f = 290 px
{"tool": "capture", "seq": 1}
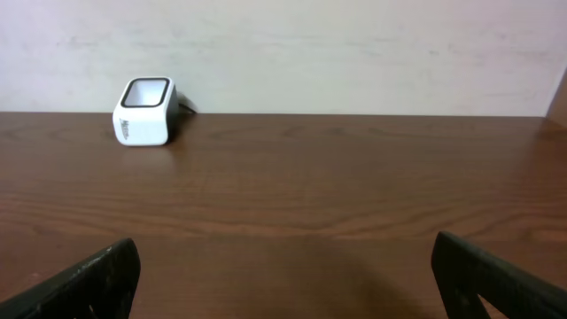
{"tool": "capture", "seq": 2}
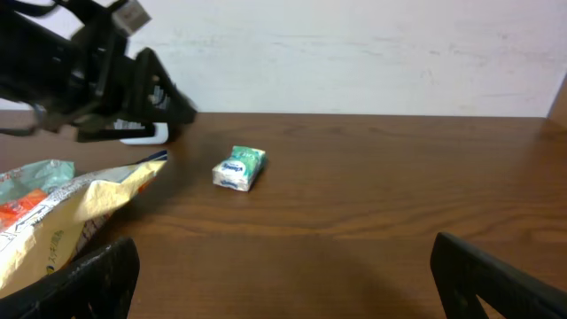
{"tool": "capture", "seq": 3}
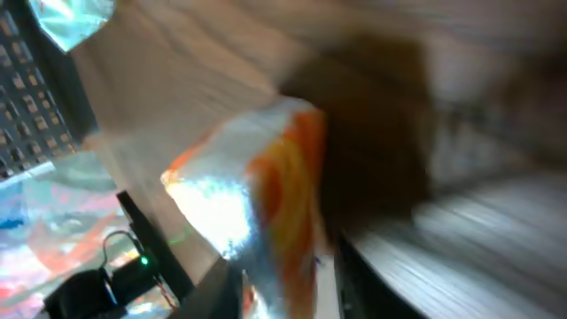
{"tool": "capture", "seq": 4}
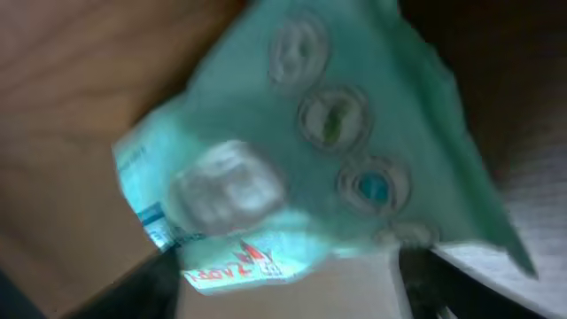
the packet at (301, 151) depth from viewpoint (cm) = 7.6
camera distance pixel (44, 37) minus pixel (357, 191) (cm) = 4.9
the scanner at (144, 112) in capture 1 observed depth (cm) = 45.7
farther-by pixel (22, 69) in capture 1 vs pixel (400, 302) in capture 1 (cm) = 31.6
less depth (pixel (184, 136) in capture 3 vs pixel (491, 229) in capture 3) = pixel (491, 229) in capture 3
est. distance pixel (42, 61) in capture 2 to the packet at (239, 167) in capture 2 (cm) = 22.0
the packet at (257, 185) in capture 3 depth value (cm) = 7.0
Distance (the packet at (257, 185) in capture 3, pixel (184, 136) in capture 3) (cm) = 14.5
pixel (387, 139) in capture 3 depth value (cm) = 7.8
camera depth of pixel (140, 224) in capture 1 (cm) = 33.0
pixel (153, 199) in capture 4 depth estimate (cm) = 9.8
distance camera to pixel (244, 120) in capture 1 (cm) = 57.0
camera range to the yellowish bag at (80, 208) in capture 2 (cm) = 25.8
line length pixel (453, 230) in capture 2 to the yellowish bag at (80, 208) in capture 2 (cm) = 37.9
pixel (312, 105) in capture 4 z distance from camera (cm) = 7.2
